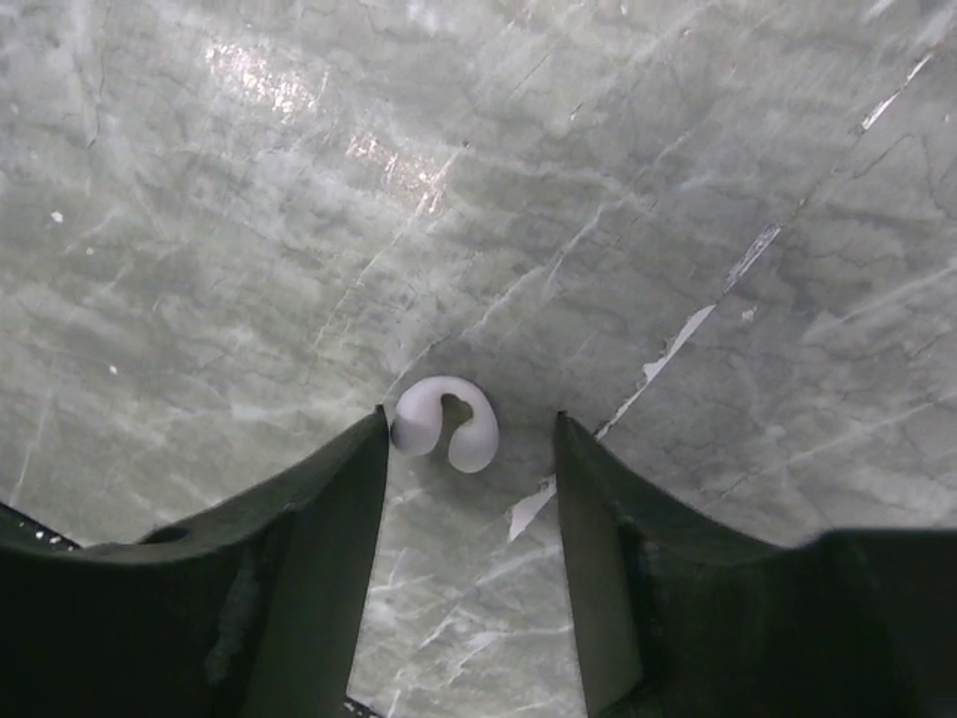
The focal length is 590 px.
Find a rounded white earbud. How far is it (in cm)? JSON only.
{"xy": [416, 427], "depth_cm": 15.2}
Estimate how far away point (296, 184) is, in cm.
13.7
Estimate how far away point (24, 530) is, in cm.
20.7
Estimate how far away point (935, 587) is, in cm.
3.2
